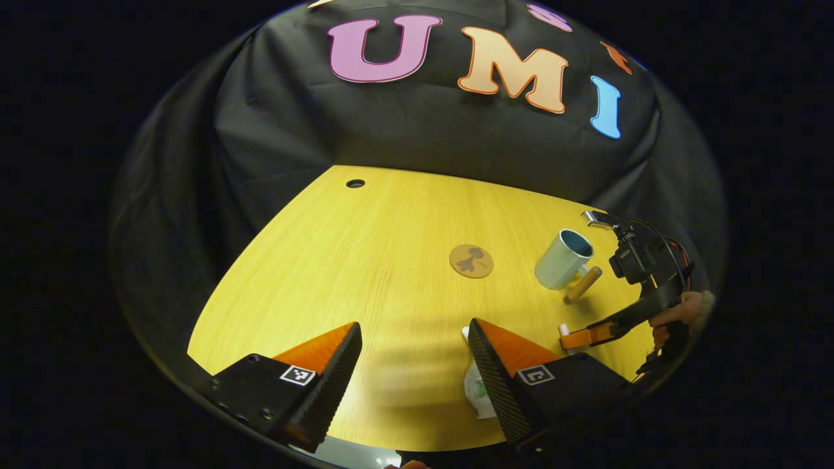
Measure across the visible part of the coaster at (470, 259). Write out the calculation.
Actual size ≈ 8.1 cm
Edges: (450, 254), (492, 268)
Size in pixels = sqrt((492 - 450)^2 + (268 - 254)^2) = 44 px
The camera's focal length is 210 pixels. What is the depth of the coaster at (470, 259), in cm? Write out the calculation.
Depth = focal length * actual size / size in pixels = 210 * 8.1 / 44 = 38.7 cm
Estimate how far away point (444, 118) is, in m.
0.485
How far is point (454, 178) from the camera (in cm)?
64.1
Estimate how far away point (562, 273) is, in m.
0.281
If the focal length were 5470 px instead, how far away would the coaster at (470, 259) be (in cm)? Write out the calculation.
Depth = focal length * actual size / size in pixels = 5470 * 8.1 / 44 = 1007.0 cm
